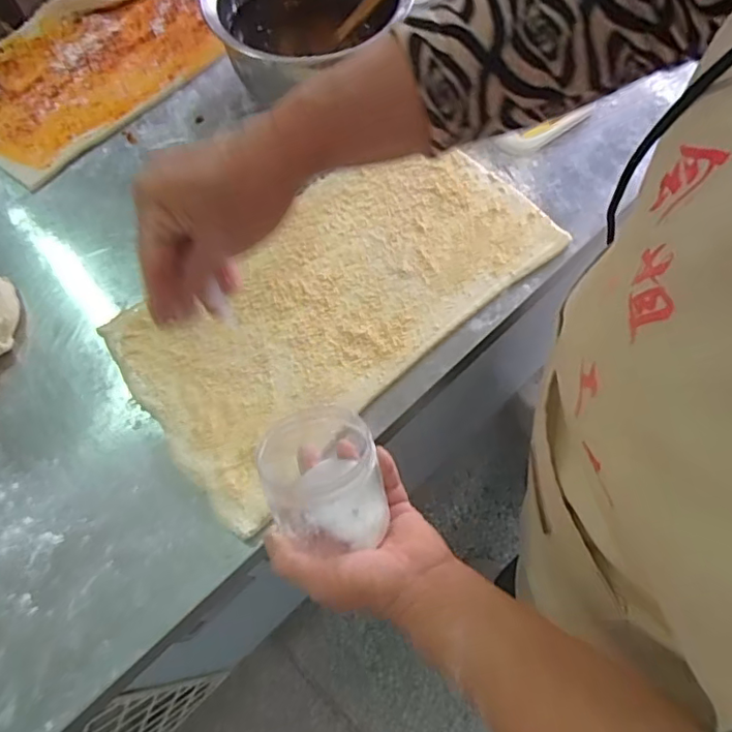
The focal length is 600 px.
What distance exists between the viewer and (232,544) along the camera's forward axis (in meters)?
0.54

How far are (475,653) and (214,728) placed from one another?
101.1cm

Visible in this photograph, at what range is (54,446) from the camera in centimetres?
58.9

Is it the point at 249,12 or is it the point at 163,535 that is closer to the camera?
the point at 163,535

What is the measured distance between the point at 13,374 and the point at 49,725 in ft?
1.11

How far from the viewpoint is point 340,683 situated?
1187 millimetres

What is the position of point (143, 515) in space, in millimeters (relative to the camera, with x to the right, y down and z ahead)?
(-209, 140, 559)

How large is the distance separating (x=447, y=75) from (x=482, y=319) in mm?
342

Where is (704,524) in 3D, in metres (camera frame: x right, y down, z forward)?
(0.105, 0.049, 0.185)

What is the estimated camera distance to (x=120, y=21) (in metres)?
0.82

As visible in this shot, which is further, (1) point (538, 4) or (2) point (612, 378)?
(1) point (538, 4)

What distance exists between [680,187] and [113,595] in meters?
0.54

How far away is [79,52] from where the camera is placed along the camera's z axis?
803 millimetres

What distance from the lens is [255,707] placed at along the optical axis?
115.9 centimetres

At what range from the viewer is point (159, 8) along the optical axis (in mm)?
834

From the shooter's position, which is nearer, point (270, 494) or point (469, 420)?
point (270, 494)

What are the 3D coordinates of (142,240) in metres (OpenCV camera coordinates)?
(-0.130, -0.073, 0.346)

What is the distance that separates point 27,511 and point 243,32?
582mm

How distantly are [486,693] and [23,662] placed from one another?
1.354 feet

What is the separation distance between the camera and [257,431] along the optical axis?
1.897ft

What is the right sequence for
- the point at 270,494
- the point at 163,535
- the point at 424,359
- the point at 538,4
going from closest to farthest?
the point at 538,4
the point at 270,494
the point at 163,535
the point at 424,359

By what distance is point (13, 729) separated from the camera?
1.617 ft

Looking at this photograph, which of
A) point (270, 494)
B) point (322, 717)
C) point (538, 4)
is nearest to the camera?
point (538, 4)
